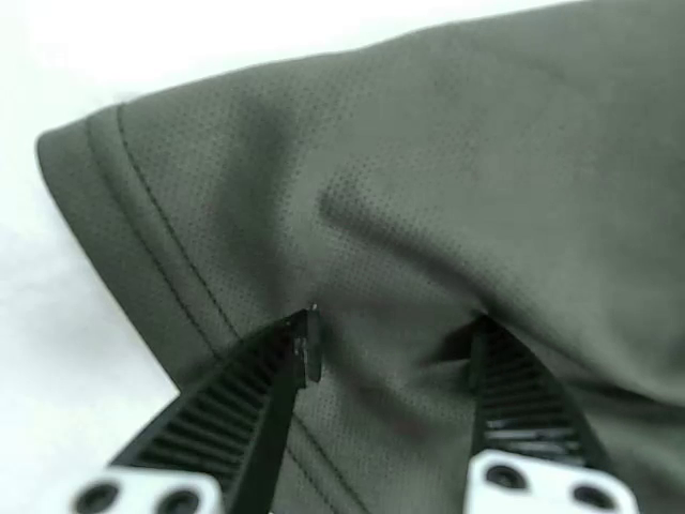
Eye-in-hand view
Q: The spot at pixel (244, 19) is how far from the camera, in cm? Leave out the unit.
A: 10.6
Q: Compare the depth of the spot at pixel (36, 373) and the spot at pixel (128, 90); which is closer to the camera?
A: spot at pixel (128, 90)
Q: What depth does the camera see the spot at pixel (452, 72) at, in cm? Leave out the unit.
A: 11.0
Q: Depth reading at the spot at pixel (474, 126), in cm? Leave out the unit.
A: 11.3
